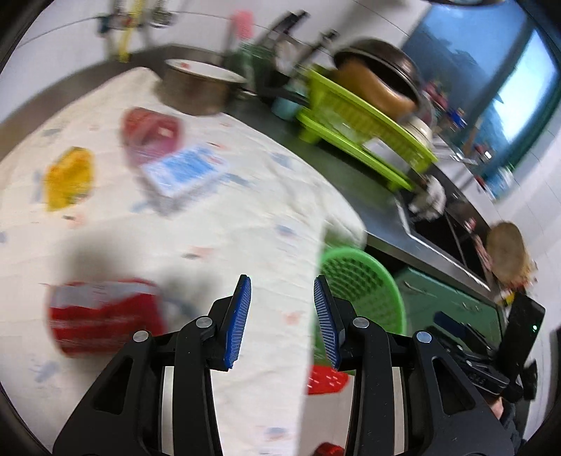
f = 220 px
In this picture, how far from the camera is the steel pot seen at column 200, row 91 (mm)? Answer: Approx. 346 mm
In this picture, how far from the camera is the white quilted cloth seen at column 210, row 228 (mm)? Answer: Approx. 259 mm
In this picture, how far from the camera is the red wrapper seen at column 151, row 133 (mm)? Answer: Approx. 231 mm
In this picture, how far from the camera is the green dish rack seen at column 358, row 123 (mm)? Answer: Approx. 457 mm
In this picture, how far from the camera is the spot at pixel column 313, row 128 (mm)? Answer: Approx. 478 mm
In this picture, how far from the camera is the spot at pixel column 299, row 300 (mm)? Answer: Approx. 252 mm
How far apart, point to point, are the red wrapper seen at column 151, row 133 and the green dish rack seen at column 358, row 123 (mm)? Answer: Approx. 441 mm
